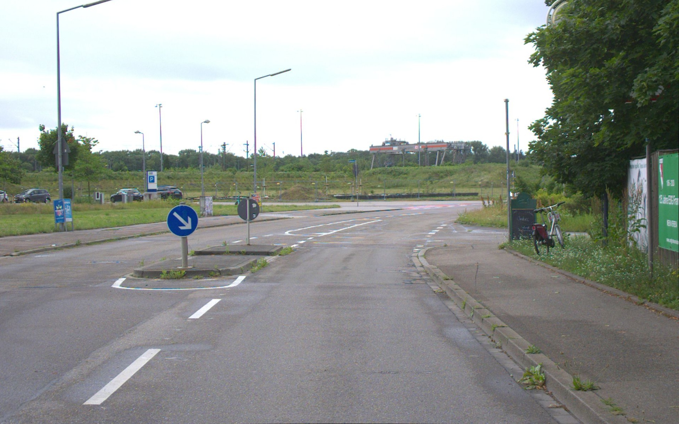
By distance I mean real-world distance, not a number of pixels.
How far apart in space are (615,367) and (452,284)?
9.58 meters

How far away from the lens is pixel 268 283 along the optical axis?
2117 centimetres

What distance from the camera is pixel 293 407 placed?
8.80 meters

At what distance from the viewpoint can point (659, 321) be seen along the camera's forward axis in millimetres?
13167

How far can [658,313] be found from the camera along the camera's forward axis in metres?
14.0

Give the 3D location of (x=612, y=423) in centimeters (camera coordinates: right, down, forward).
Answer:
(173, 135, 762)

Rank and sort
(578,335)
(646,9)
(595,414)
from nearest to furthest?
(595,414)
(578,335)
(646,9)

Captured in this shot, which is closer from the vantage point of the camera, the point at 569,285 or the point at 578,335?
the point at 578,335

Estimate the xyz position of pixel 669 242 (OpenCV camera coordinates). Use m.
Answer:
(5.53, 0.58, 20.18)

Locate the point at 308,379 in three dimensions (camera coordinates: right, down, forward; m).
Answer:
(-0.24, 1.43, 10.15)

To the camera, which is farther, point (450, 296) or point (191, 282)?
point (191, 282)

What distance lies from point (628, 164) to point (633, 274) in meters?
6.41

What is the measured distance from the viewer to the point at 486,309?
1511 cm

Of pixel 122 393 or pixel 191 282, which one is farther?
pixel 191 282

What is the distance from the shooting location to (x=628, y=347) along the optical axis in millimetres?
11122

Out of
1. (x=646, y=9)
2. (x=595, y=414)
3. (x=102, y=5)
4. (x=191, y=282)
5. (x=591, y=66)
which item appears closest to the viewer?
(x=595, y=414)

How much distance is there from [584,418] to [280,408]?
2.18 metres

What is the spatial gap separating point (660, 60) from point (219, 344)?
6374mm

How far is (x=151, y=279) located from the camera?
72.7ft

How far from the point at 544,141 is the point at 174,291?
851 centimetres

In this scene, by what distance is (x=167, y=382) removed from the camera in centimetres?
991

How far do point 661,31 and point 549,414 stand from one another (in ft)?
24.6

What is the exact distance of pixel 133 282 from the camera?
2132cm
